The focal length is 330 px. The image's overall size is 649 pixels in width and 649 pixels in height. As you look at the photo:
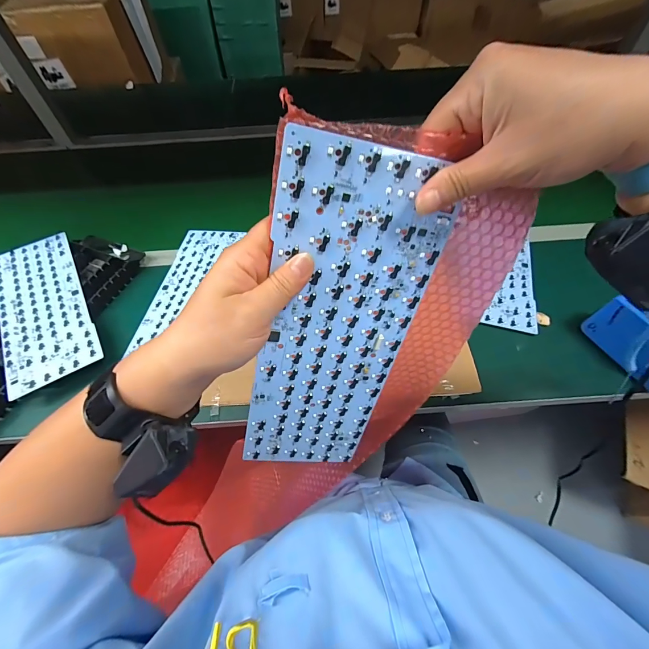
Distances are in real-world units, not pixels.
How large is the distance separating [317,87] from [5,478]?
2541 millimetres

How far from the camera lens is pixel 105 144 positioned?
0.883 m

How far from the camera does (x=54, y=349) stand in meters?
0.476

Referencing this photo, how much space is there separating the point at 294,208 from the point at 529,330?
1.505 feet

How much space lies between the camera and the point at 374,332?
271mm

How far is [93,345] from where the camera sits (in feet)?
1.570

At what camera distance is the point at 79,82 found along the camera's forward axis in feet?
3.923

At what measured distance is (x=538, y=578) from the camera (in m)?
0.206

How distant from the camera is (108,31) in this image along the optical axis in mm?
1113

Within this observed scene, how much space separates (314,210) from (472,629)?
26.4 cm

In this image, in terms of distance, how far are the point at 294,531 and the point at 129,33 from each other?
1708mm

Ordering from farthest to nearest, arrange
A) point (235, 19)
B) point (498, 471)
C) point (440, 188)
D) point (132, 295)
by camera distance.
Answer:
point (235, 19), point (498, 471), point (132, 295), point (440, 188)

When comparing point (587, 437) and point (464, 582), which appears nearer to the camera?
point (464, 582)

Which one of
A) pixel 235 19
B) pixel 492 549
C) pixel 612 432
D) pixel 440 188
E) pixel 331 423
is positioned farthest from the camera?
pixel 235 19

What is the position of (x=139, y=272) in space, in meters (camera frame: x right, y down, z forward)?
(-0.345, -0.097, 0.609)

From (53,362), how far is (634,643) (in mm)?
626

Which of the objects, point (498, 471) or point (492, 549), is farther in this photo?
point (498, 471)

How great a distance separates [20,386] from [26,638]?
1.213 ft

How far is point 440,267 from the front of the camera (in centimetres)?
25.1

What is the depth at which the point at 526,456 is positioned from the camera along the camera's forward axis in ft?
3.571

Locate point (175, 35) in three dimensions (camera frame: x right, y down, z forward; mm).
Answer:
(-869, -1687, 1891)

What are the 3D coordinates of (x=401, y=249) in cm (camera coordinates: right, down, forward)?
(5.4, -5.4, 23.3)

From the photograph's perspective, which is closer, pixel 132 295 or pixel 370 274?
pixel 370 274
